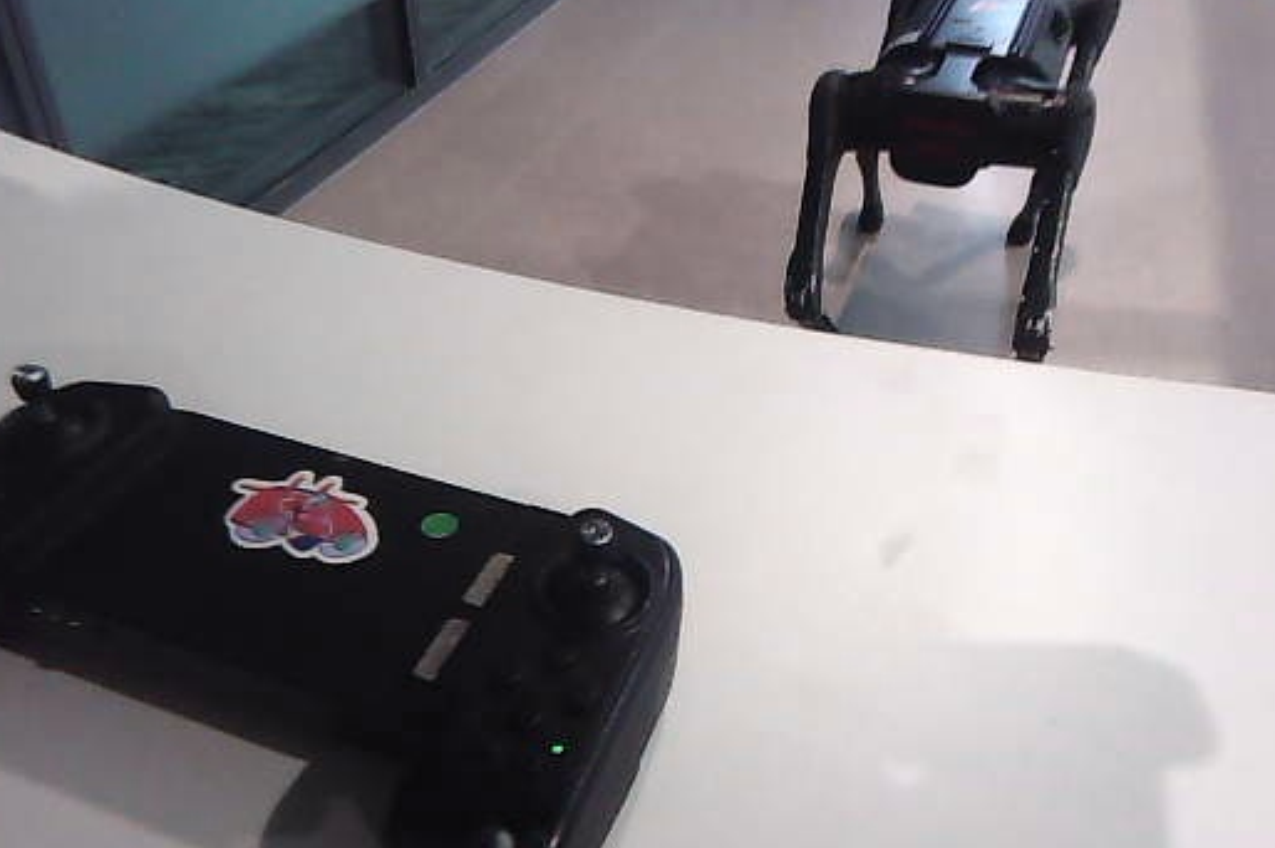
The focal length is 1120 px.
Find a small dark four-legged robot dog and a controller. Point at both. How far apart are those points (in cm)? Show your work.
Small dark four-legged robot dog: at (966, 92), depth ≈ 128.9 cm
Controller: at (482, 638), depth ≈ 27.2 cm
Gap in the image plane ≈ 60.0 cm
Depth gap = 128.9 - 27.2 = 101.7 cm
Straight-line distance = √(gap in the image plane² + depth gap²) = √(60.0² + 101.7²) = 118.1 cm
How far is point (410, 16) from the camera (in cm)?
234.5
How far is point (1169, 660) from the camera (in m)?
0.314
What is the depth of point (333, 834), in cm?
27.4
